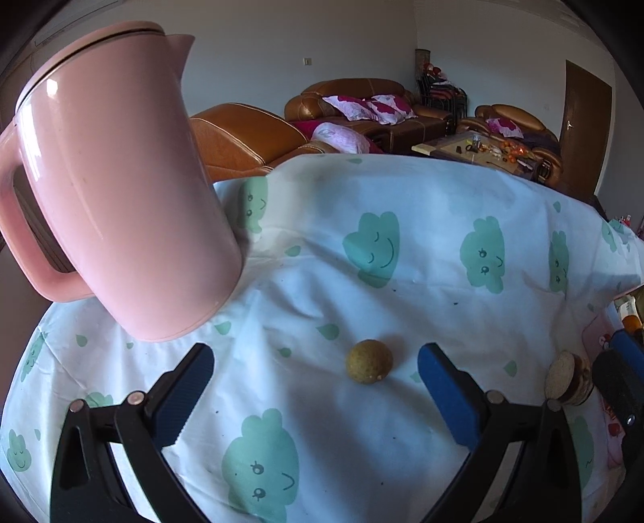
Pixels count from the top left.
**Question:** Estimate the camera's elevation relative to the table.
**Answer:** 0.135 metres

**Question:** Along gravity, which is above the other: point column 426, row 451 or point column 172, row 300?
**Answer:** point column 172, row 300

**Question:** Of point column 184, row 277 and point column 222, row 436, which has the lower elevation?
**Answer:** point column 222, row 436

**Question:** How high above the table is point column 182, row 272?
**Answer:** 0.033 metres

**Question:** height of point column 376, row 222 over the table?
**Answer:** 0.019 metres

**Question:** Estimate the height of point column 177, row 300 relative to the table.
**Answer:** 0.019 metres

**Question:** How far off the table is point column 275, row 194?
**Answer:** 0.032 metres

